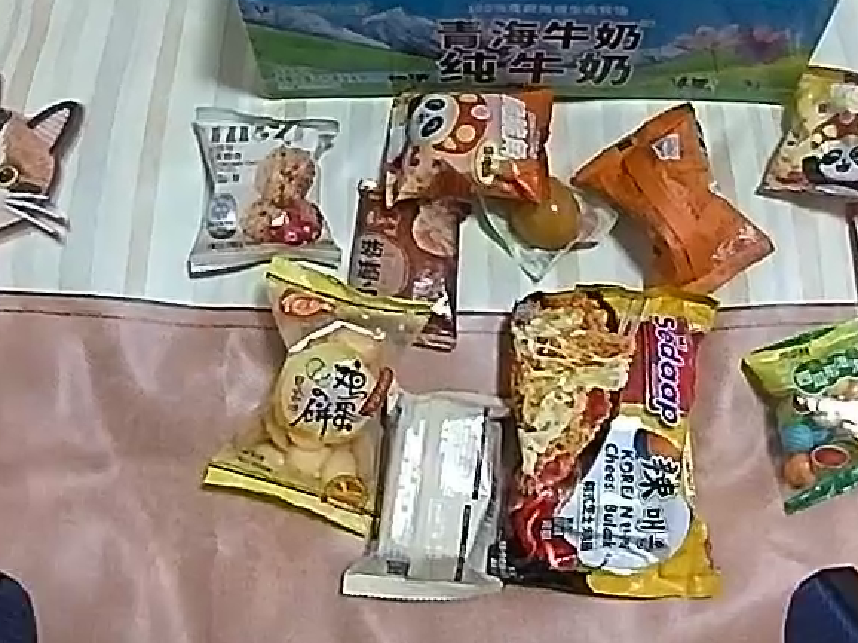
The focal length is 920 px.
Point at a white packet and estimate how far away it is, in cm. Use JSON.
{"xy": [437, 513], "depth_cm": 40.9}
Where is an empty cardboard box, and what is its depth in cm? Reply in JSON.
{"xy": [538, 20], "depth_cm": 40.6}
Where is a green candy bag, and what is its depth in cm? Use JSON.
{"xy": [823, 394], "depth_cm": 41.7}
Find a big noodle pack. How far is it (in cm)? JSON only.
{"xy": [607, 443], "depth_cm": 40.6}
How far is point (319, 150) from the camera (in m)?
0.464
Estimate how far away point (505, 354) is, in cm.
44.2
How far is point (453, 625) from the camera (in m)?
0.400
